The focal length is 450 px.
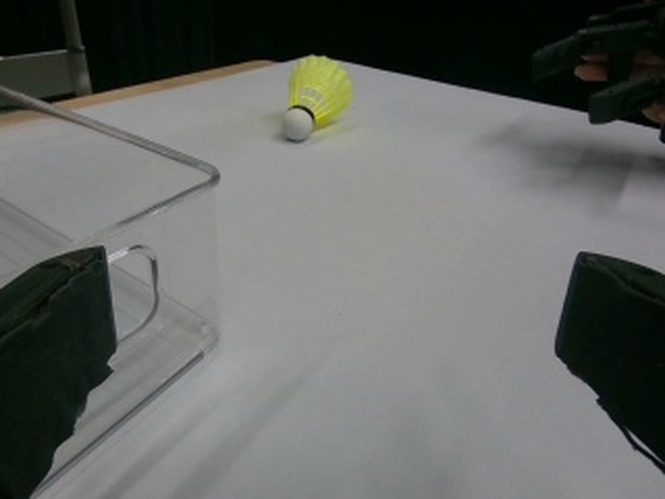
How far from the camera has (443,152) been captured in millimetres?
411

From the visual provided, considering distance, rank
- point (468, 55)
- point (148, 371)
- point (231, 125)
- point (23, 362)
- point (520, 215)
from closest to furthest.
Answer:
point (23, 362)
point (148, 371)
point (520, 215)
point (231, 125)
point (468, 55)

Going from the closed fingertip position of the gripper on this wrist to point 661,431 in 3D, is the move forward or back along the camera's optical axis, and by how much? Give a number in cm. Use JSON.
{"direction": "back", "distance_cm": 4.0}

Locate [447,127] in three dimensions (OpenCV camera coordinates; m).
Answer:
(0.116, -0.123, 0.469)

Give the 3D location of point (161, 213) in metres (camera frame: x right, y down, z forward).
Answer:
(-0.051, -0.011, 0.131)

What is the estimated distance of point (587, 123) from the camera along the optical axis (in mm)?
524

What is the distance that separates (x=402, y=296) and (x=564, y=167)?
0.255 metres

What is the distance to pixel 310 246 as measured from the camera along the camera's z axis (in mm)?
265

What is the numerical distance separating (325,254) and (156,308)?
0.404 ft

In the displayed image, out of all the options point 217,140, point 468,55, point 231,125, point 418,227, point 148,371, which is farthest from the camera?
point 468,55

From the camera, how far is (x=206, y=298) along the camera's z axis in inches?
6.84

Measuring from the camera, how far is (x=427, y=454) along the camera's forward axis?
6.51 inches

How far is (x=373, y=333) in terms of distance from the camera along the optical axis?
0.212 meters

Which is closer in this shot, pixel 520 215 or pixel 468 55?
pixel 520 215

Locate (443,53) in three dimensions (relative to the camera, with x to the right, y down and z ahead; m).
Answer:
(0.162, -0.290, 0.681)

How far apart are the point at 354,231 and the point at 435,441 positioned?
0.468ft

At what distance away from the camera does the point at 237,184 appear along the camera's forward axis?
320 mm

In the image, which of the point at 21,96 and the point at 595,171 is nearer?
the point at 21,96

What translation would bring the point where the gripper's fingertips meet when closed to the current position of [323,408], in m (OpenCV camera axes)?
(-0.003, 0.054, 0.061)

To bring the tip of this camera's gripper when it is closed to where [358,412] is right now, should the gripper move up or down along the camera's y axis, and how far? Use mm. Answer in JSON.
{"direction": "down", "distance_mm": 55}

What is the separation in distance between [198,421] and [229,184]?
0.634 ft

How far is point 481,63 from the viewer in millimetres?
656

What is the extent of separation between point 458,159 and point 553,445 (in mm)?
274

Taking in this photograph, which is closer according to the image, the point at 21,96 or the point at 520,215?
the point at 21,96

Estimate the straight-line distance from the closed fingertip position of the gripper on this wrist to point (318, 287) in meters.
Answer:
0.122

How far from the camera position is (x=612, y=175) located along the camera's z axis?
40.2 centimetres

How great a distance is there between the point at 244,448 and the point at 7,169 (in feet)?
0.707
